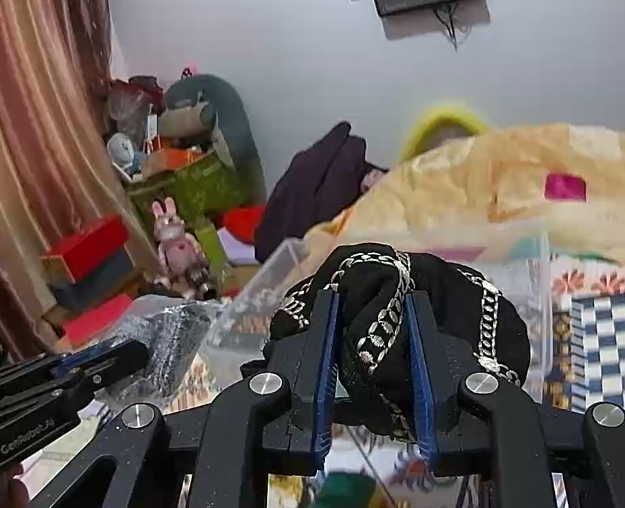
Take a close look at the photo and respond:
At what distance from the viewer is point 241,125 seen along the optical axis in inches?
71.92

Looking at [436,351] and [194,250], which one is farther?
[194,250]

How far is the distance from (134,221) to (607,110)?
2.10 metres

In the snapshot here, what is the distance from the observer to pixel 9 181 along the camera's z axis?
1.43m

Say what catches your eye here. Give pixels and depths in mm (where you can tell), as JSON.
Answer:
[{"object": "orange blanket", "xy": [513, 175], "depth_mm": 745}, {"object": "bin", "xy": [534, 262]}]

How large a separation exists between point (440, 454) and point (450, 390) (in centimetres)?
1.4

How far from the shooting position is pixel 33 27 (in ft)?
4.72

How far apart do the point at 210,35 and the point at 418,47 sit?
1.00m

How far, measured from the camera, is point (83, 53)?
179.7 centimetres

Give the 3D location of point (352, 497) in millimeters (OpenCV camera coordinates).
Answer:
(19, 145, 216)

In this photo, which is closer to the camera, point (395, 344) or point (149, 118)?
point (395, 344)

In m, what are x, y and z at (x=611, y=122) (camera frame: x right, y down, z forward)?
(1.134, -0.481, 1.230)

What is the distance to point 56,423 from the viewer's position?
5.98 inches

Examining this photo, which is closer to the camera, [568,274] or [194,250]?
[568,274]

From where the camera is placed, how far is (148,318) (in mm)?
239

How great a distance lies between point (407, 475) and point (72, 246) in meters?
1.17

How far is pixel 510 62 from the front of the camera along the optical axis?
51.06 inches

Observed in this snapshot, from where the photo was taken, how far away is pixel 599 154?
671 mm
